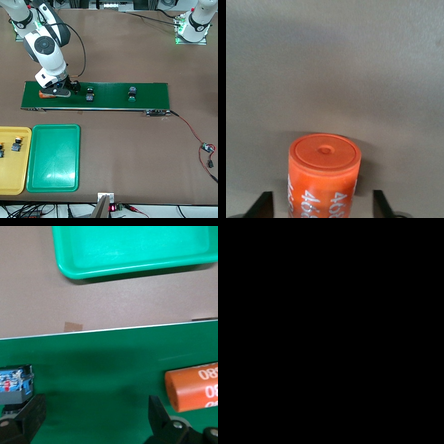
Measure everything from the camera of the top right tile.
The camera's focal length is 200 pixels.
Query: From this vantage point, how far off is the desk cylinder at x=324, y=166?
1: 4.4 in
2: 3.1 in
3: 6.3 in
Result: 1
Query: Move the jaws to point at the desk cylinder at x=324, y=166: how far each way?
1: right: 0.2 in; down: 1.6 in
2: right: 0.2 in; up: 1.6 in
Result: 2
